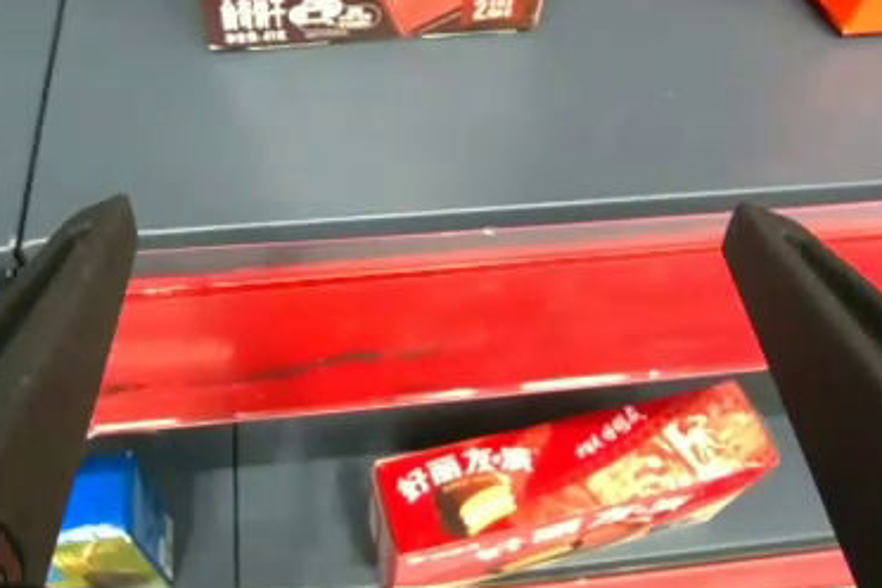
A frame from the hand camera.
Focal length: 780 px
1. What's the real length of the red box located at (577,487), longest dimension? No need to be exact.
about 0.24 m
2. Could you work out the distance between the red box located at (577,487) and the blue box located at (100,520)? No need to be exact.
about 0.27 m
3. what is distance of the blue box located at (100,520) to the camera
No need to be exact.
about 0.43 m
